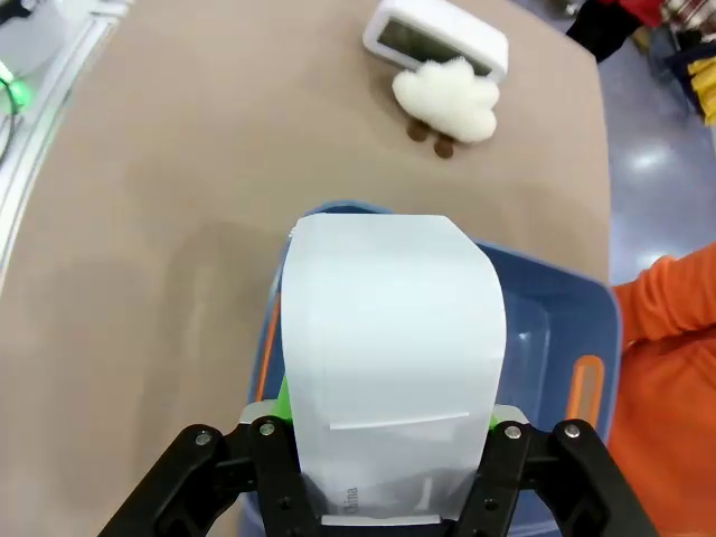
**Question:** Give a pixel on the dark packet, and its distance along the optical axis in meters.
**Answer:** I don't see the dark packet anywhere in the frame.

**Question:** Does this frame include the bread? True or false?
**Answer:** False

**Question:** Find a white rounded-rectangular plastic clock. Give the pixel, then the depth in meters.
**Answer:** (465, 27), 0.32m

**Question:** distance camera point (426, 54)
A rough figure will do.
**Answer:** 0.34m

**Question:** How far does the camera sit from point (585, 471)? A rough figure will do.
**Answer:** 0.08m

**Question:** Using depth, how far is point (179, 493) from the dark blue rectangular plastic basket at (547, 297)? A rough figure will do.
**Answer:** 0.34m

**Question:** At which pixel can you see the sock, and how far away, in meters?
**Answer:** The camera can't see the sock from here.

